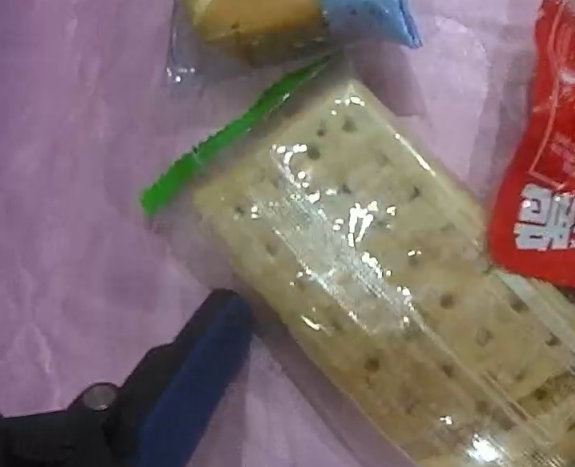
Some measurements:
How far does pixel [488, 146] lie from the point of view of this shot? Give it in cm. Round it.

11 centimetres

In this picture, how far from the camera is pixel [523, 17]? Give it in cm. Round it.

12 centimetres

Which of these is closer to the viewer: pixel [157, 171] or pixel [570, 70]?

Pixel [570, 70]

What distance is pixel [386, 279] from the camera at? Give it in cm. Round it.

10 centimetres

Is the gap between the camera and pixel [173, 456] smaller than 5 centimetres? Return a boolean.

False

